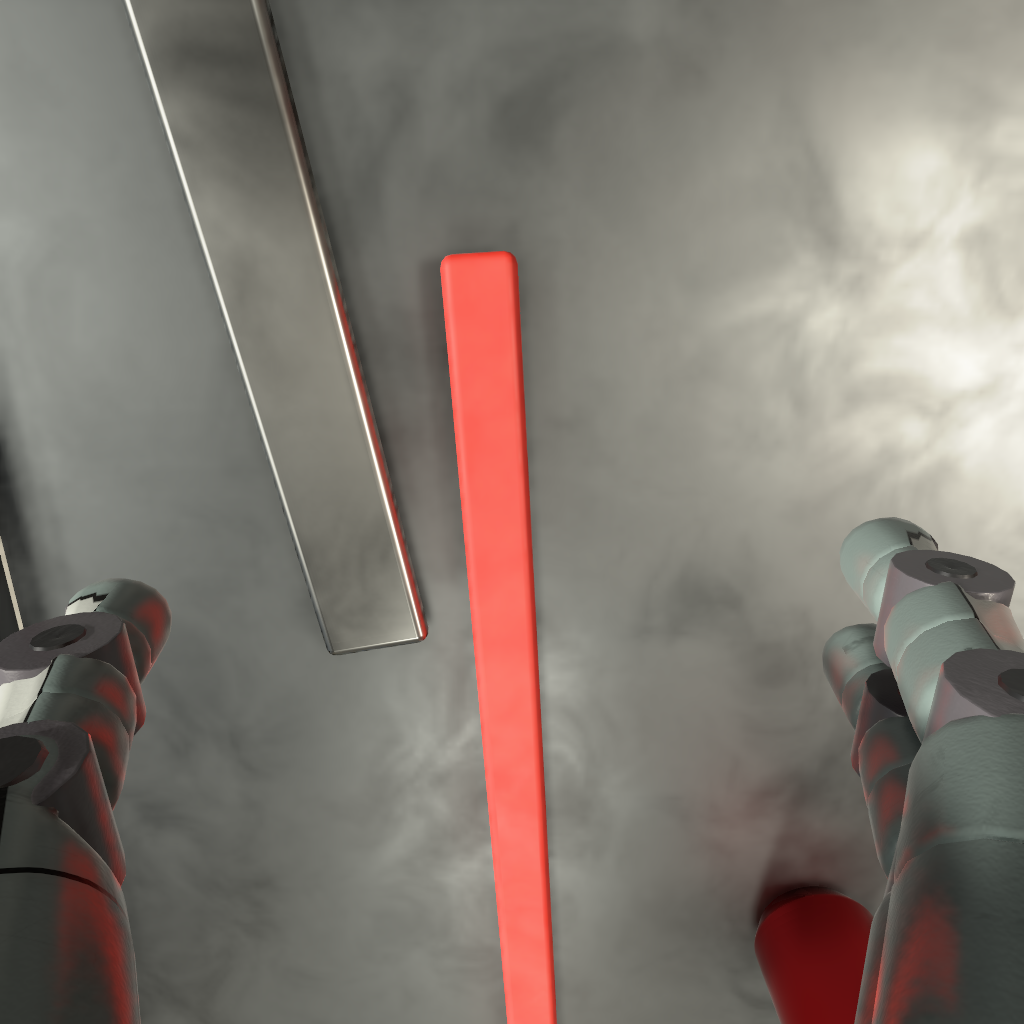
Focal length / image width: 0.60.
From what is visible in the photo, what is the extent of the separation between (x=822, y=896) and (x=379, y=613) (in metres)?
0.291

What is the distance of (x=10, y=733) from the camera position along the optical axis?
0.258 feet

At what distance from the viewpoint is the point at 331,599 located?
291 mm

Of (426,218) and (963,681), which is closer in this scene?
(963,681)

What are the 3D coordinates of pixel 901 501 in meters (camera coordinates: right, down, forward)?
(0.177, -0.005, 0.287)

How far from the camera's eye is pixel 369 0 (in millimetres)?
227

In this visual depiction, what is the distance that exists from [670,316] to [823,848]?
12.02 inches

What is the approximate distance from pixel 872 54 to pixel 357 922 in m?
0.489

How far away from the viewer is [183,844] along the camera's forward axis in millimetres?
354

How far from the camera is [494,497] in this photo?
26.8 cm

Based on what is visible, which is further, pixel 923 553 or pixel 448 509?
pixel 448 509

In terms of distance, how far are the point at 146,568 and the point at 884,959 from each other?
322mm

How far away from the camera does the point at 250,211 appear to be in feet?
0.781

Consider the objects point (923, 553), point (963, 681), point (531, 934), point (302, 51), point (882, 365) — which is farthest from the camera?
point (531, 934)

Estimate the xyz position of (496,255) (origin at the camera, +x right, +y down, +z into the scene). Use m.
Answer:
(-0.006, -0.097, 0.239)

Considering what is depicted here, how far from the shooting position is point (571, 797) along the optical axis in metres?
0.342

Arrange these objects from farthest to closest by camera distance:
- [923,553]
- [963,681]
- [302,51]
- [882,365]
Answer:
[882,365] → [302,51] → [923,553] → [963,681]

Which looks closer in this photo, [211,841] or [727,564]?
[727,564]

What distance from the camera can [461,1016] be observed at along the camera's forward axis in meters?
0.399

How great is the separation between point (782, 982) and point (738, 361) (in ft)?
1.040

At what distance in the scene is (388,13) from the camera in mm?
228

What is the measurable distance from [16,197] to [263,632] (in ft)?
0.677

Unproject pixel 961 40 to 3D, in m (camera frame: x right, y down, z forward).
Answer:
(0.164, -0.172, 0.230)
